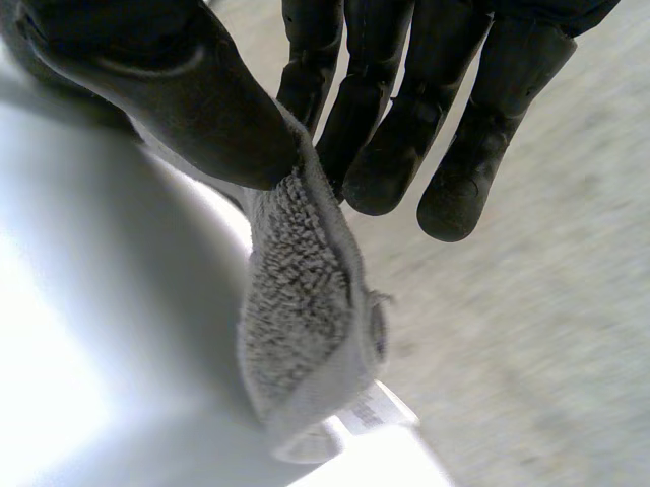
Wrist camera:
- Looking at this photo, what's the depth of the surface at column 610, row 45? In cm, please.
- Roughly 50.4 centimeters.
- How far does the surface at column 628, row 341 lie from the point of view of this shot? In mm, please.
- Roughly 466 millimeters.
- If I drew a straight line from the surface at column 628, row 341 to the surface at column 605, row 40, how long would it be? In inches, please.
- Roughly 14.9 inches.
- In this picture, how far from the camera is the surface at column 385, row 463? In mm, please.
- Roughly 465 millimeters.
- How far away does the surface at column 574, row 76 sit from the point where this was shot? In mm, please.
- Roughly 519 millimeters.
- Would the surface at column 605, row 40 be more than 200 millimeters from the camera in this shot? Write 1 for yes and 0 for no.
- 1
